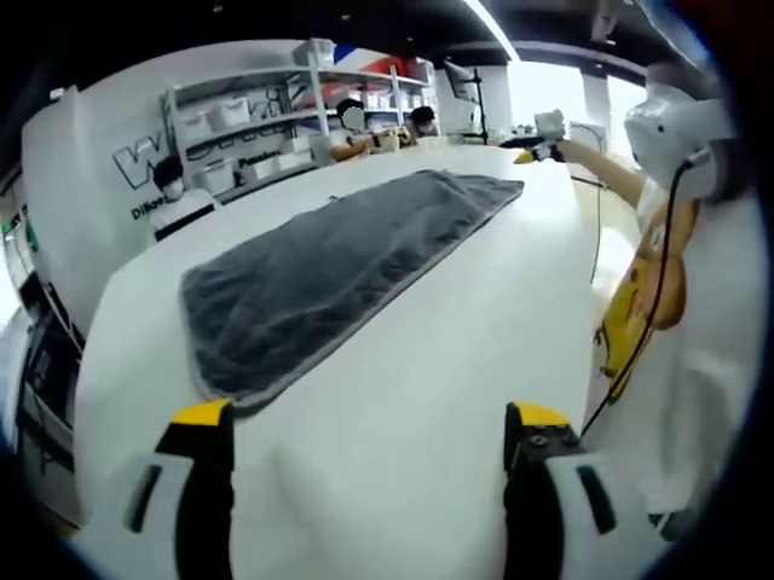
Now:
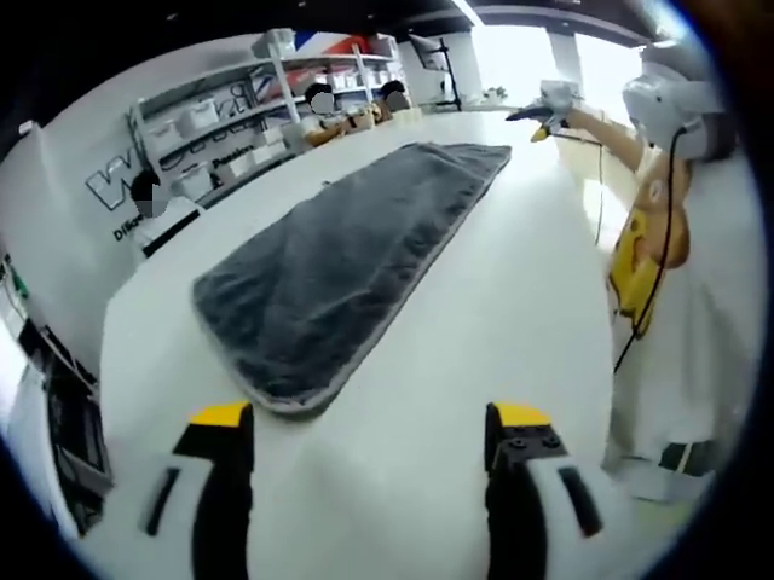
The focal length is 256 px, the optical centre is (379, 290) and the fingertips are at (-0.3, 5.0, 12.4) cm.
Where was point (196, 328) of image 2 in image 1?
[177, 314]
